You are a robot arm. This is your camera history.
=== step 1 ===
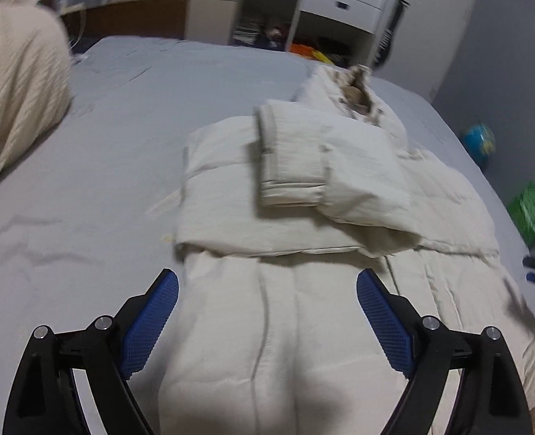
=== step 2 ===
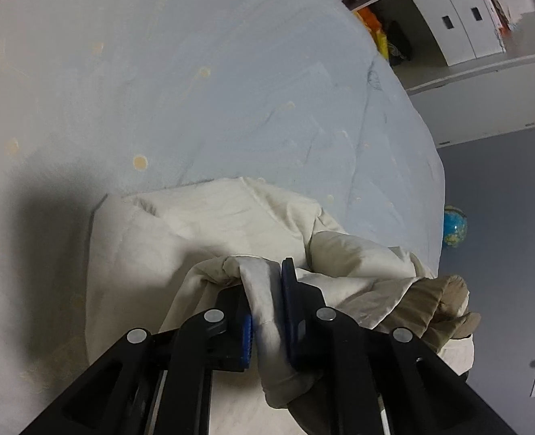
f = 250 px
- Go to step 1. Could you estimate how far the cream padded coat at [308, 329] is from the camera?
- 7.6 in.
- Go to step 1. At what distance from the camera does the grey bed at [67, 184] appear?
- 11.0 in.
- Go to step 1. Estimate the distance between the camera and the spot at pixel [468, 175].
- 22.0 in.
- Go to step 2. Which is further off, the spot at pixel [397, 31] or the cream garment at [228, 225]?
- The spot at pixel [397, 31].
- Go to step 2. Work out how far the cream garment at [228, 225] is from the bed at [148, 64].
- 6.3 in.
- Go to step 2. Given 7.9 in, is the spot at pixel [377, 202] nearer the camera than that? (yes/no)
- No.
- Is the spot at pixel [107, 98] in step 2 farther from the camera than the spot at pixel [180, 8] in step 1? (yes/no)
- No.
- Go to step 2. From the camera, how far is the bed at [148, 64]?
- 6.7 in.
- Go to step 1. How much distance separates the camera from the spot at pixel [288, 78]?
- 26.5 in.
